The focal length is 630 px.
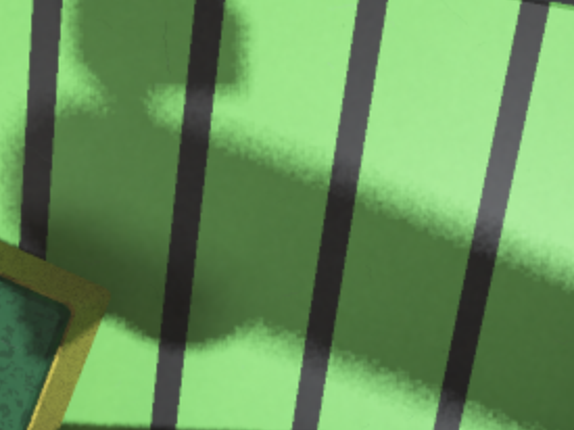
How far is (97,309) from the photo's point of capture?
21.3cm

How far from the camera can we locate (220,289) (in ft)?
0.715

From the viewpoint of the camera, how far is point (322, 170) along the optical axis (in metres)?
0.212

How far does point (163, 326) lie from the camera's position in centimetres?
22.1

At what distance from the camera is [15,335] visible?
189mm

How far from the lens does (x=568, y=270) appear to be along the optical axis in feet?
0.664

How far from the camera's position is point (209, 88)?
21.5 cm

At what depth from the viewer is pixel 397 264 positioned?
21.0 cm

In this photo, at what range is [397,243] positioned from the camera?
0.688 ft
